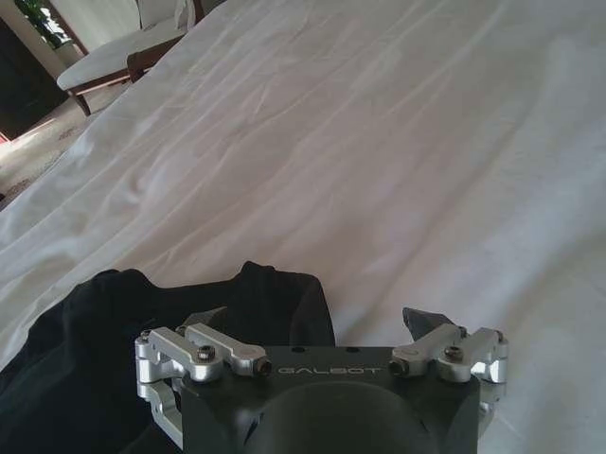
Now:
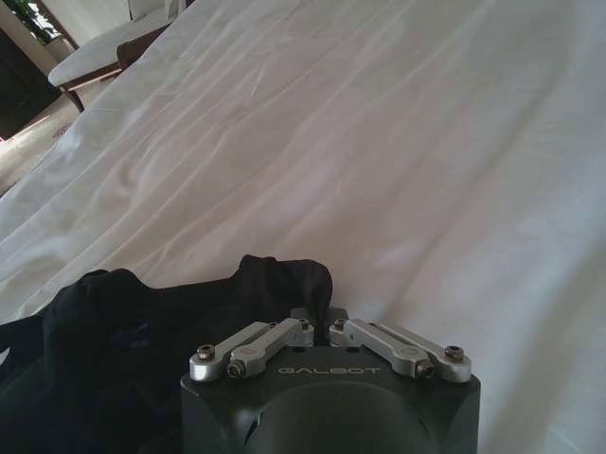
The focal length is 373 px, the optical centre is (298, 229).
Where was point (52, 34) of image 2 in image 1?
[62, 39]
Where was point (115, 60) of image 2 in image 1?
[124, 67]
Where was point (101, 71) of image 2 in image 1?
[109, 77]
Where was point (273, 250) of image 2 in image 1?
[270, 257]
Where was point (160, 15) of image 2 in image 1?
[169, 26]
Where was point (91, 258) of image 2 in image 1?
[101, 259]
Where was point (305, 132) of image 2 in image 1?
[303, 151]
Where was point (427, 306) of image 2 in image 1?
[402, 310]
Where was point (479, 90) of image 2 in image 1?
[461, 119]
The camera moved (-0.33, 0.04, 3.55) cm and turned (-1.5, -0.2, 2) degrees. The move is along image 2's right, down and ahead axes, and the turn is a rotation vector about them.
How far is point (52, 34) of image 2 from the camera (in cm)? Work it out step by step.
Match in image 1: (62, 39)
Lens distortion: small
Corrected for the turn = (62, 39) rotated by (1.5, 0.2, -2) degrees = (54, 35)
Parallax in x = 54 - 52 = 2 px, too small to triangulate
Depth by eye: about 452.8 cm
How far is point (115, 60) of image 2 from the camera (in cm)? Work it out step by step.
Match in image 1: (124, 67)
Lens distortion: small
Corrected for the turn = (124, 67) rotated by (1.5, 0.2, -2) degrees = (118, 62)
Parallax in x = 118 - 115 = 3 px, too small to triangulate
Depth by eye: about 281.7 cm
